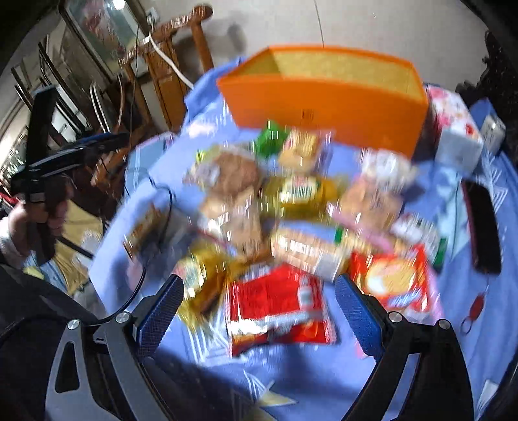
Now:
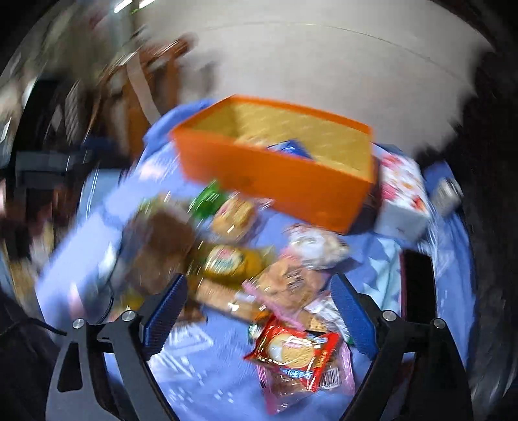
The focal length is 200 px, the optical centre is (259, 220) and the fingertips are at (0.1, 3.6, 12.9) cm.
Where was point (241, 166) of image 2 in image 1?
[297, 101]
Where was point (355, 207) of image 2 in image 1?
[418, 130]
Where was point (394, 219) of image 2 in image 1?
[452, 147]
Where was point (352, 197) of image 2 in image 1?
[414, 120]
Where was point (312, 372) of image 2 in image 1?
[420, 289]
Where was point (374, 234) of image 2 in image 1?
[435, 162]
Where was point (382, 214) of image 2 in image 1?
[440, 142]
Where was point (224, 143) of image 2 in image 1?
[275, 80]
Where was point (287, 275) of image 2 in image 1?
[367, 197]
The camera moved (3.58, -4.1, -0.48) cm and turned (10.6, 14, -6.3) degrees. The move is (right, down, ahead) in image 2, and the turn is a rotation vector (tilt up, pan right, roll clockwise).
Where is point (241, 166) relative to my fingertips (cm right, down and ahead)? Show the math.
In image 1: (297, 101)
Lens distortion: too large to triangulate
Depth by eye ≈ 29.7 cm
Right of the camera ≈ -2.8 cm
Down from the camera ≈ -8.1 cm
Offset = (right, down, depth) − fingertips = (-2.8, -8.1, 29.7) − (0.1, 3.6, 12.9) = (-2.9, -11.7, 16.8) cm
Would the fingertips close on that exact spot? no
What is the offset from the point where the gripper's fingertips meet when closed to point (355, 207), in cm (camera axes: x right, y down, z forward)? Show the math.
In image 1: (418, 130)
Lens distortion: too large to triangulate
Depth by eye ≈ 25.6 cm
Right of the camera ≈ 13.3 cm
Down from the camera ≈ -1.8 cm
Offset = (right, down, depth) − fingertips = (13.3, -1.8, 25.6) − (0.1, 3.6, 12.9) = (13.2, -5.4, 12.7) cm
Would the fingertips close on that exact spot? no
